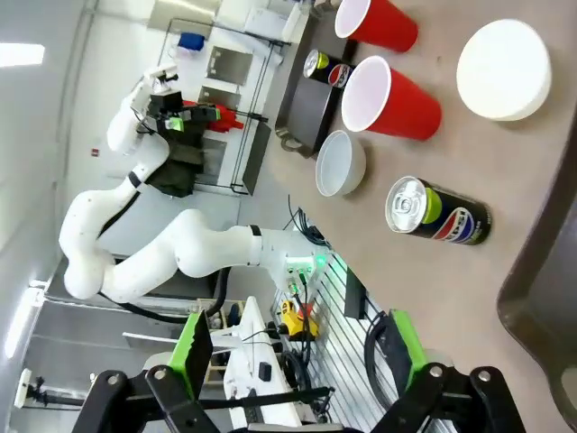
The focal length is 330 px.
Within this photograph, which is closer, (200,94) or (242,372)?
(242,372)

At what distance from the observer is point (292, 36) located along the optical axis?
203.3cm

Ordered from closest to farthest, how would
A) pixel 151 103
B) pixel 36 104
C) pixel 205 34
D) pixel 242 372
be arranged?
pixel 151 103
pixel 242 372
pixel 36 104
pixel 205 34

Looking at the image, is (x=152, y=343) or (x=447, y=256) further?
(x=152, y=343)

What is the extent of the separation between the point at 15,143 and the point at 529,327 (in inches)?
140.39

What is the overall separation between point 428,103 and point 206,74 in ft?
12.04

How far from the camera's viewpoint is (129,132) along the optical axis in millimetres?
689

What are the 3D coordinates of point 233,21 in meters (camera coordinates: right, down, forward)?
(-0.649, -2.340, 3.255)

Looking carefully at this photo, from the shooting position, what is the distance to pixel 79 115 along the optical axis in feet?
10.74

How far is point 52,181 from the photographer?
317.8 cm

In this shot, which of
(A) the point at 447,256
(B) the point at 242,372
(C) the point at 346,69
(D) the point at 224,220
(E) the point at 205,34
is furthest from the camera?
(D) the point at 224,220

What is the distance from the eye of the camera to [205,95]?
3577 mm

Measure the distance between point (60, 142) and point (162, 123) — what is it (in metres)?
3.59

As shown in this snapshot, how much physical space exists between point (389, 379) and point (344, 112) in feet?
1.69

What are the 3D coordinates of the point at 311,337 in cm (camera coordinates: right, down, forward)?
(6.2, 31.7, 86.9)

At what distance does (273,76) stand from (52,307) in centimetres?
386.7

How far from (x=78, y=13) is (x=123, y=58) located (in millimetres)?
834

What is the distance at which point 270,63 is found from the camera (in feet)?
11.76

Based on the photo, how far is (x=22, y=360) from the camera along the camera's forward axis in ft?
7.93

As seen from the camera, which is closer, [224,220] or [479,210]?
[479,210]

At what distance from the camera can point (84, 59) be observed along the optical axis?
3005mm

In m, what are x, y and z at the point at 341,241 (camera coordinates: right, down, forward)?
(0.093, 0.032, 0.576)

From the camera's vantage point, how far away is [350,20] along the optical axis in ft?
1.41
